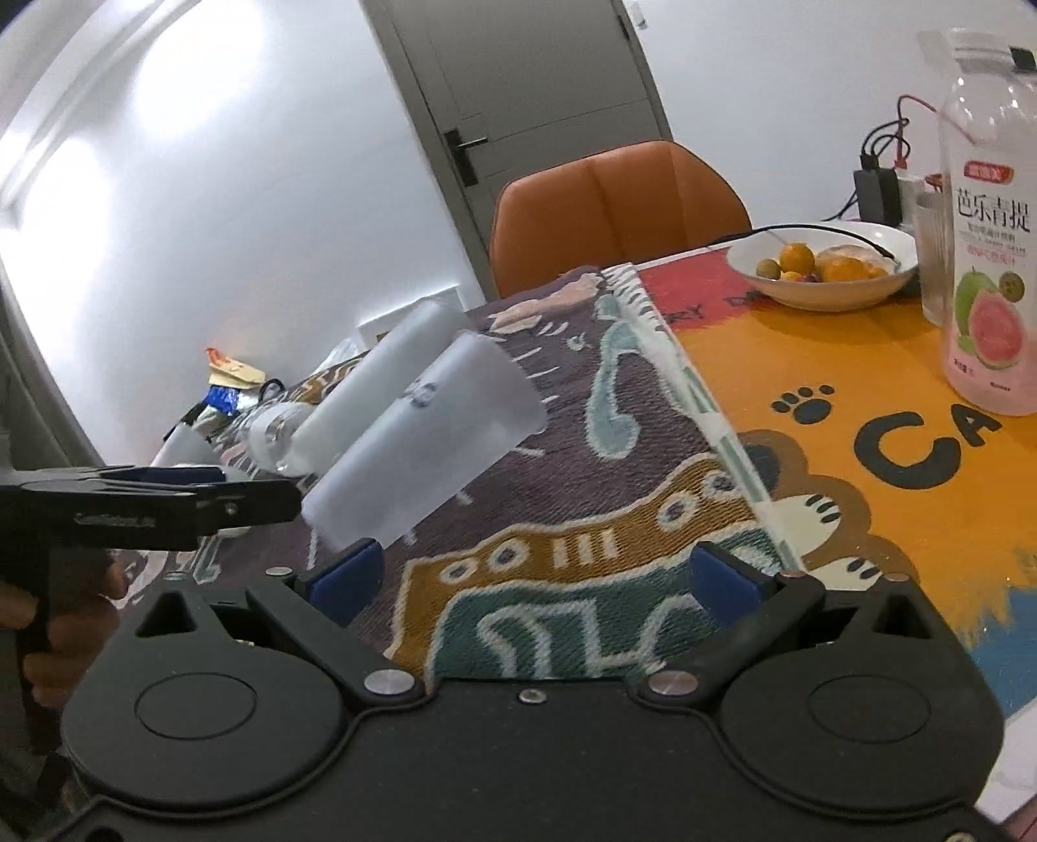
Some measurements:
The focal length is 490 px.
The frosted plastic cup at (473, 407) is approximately 2.5 in in width.
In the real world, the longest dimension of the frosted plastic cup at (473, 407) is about 6.0 in.
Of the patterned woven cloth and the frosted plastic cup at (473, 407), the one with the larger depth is the frosted plastic cup.
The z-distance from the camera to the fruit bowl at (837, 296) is 12.4 in.
